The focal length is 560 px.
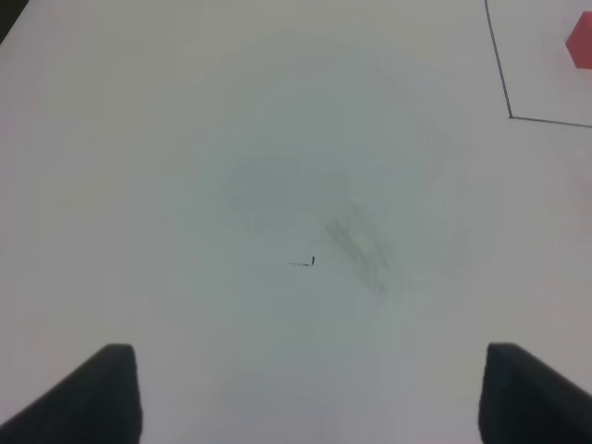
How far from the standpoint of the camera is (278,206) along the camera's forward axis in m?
0.45

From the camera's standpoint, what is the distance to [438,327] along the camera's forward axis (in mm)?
390

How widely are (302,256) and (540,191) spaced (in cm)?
21.9

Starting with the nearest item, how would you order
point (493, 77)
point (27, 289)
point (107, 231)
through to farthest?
point (27, 289)
point (107, 231)
point (493, 77)

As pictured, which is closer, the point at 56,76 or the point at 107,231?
the point at 107,231

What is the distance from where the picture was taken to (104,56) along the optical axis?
55.0 cm

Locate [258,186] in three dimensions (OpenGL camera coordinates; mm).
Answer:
(-30, 26, -460)

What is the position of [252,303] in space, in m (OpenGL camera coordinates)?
(-0.029, -0.059, -0.390)

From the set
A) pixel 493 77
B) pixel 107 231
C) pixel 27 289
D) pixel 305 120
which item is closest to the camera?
pixel 27 289

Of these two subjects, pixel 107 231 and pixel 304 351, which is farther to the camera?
pixel 107 231

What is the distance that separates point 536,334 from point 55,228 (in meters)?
0.35

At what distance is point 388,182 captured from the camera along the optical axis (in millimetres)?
475

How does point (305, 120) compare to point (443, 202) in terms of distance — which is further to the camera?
point (305, 120)

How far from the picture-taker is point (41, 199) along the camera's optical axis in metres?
0.43

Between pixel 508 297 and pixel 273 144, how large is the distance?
0.23m

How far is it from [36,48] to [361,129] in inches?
12.72

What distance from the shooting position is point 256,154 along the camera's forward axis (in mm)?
483

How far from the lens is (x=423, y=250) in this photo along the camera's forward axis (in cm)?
43.2

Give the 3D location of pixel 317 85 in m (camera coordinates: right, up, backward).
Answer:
(0.022, 0.130, -0.550)

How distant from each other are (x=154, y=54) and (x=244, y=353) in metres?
0.33

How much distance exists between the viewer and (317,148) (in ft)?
1.62

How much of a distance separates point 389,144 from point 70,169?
271 mm

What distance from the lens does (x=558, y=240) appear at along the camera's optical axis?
0.45 meters
